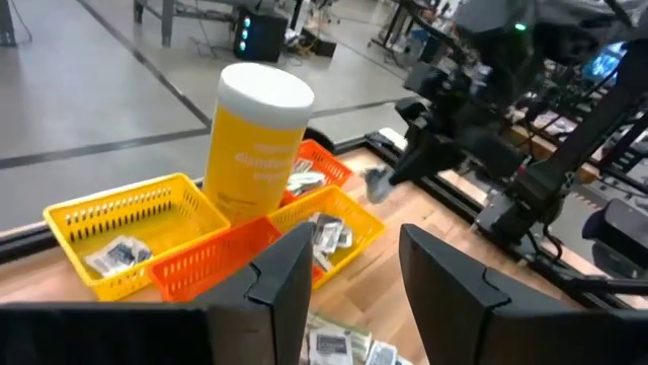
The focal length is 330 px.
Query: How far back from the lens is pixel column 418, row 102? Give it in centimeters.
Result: 43.2 centimeters.
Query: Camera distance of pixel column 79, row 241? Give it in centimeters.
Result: 36.4 centimeters.
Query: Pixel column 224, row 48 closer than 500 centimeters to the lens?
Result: Yes.
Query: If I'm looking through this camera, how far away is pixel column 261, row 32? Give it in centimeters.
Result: 343.0 centimeters.
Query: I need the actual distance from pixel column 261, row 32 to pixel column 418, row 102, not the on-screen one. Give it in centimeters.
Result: 344.1 centimeters.
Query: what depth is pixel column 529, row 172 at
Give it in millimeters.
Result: 593 millimeters.
